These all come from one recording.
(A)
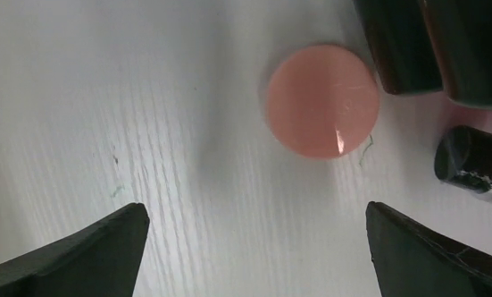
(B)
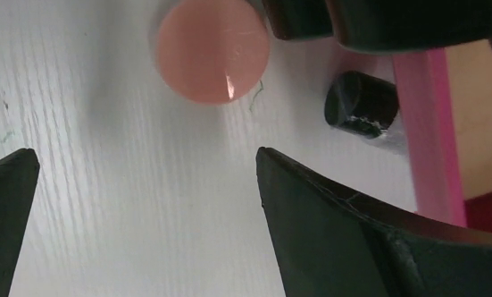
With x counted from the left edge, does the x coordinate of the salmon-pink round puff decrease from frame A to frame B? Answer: Yes.
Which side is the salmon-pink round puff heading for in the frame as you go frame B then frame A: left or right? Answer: Right.
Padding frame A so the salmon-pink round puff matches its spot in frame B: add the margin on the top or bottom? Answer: Bottom.
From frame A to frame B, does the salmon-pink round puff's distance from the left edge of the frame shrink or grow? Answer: Shrink.
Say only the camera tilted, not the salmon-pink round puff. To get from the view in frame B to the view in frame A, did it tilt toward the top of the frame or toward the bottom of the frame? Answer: Toward the top of the frame.
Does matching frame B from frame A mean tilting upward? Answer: No.
